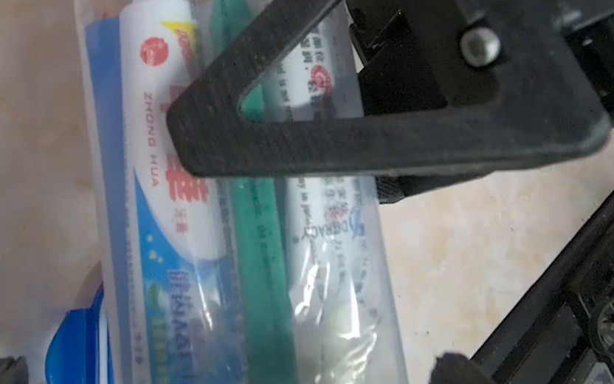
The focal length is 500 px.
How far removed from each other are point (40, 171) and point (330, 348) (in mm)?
153

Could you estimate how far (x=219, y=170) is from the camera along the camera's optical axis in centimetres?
9.8

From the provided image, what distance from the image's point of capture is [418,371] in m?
0.306

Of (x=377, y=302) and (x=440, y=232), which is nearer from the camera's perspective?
(x=377, y=302)

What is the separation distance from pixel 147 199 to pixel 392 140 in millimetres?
50

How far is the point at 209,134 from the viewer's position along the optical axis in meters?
0.097

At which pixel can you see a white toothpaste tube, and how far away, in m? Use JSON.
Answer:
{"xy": [166, 159], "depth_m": 0.101}

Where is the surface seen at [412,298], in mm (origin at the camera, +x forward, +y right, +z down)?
(316, 58, 55)

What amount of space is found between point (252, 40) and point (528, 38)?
0.053 metres

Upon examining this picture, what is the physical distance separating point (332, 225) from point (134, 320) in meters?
0.045

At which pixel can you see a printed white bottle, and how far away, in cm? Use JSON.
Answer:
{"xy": [322, 218], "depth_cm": 10.9}

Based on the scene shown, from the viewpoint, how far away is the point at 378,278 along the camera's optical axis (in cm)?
11.7

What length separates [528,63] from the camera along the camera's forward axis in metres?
0.100

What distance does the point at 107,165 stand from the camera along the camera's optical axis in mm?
106

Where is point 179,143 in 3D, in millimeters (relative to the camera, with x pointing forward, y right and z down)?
(97, -26, -9)

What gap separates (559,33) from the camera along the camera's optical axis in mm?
102

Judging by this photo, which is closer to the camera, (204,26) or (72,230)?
(204,26)

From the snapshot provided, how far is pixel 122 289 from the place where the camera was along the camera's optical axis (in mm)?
106

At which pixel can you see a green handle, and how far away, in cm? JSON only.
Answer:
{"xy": [265, 295], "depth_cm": 10.6}
